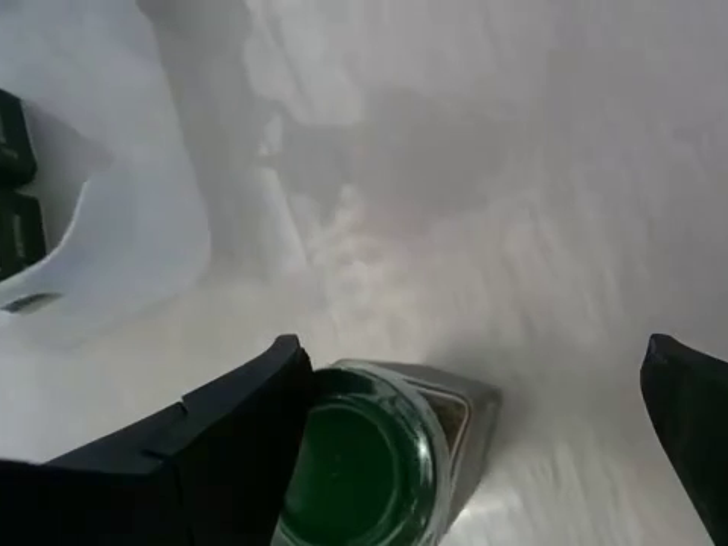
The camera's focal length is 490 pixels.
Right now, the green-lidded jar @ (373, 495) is 3.6 centimeters from the gripper tips.
